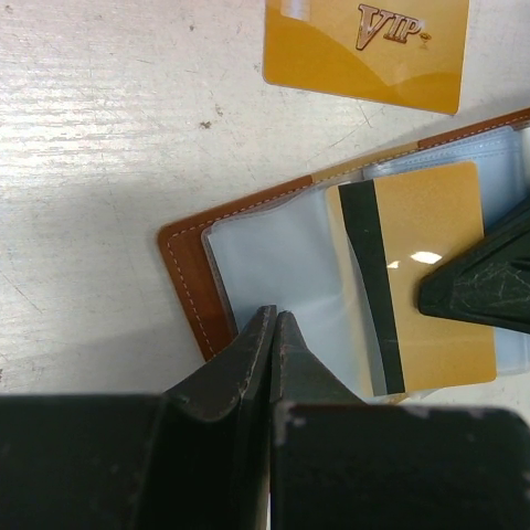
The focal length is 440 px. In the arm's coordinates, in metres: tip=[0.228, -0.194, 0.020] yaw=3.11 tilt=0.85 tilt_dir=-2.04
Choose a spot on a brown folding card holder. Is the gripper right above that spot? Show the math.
Brown folding card holder: pixel (180, 243)
Where the gripper would land: (265, 313)
Gap right in the image: about -0.031 m
Gap up in the image: about 0.026 m
Image right, in the arm's axes = (cos(yaw), sin(yaw)) = (cos(3.11), sin(3.11)) = (-1.000, 0.032)
Image up, in the arm's axes = (-sin(yaw), cos(yaw)) = (-0.032, -1.000)
Move = gap right * image right + gap up * image up = -0.031 * (-1.000, 0.032) + 0.026 * (-0.032, -1.000) = (0.030, -0.027) m
New position = tip + move = (0.228, -0.194) + (0.030, -0.027) = (0.258, -0.221) m
Length of the move = sqrt(0.030^2 + (-0.027)^2) = 0.040 m
Lined up (within 0.02 m)? 0.040 >= 0.02, so no
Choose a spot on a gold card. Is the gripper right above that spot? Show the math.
Gold card: pixel (394, 52)
Where the gripper would land: (265, 313)
Gap right in the image: about 0.050 m
Gap up in the image: about 0.096 m
Image right, in the arm's axes = (cos(yaw), sin(yaw)) = (cos(3.11), sin(3.11)) = (-1.000, 0.032)
Image up, in the arm's axes = (-sin(yaw), cos(yaw)) = (-0.032, -1.000)
Move = gap right * image right + gap up * image up = 0.050 * (-1.000, 0.032) + 0.096 * (-0.032, -1.000) = (-0.053, -0.094) m
New position = tip + move = (0.228, -0.194) + (-0.053, -0.094) = (0.175, -0.288) m
Length of the move = sqrt((-0.053)^2 + (-0.094)^2) = 0.108 m
Lined up (within 0.02 m)? 0.108 >= 0.02, so no
